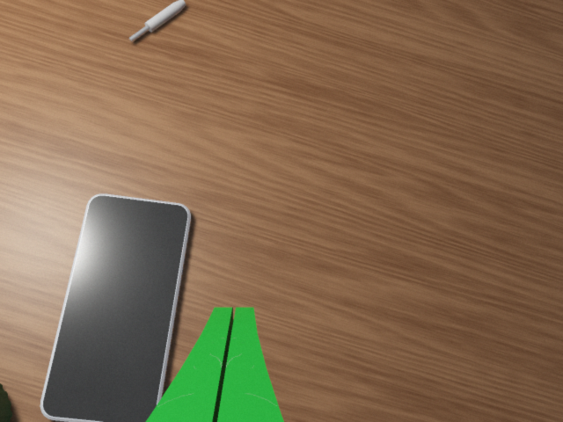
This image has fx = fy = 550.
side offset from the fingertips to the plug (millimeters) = 81 left
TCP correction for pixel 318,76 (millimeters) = 43 right, 22 up
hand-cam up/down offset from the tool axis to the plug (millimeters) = 65 up
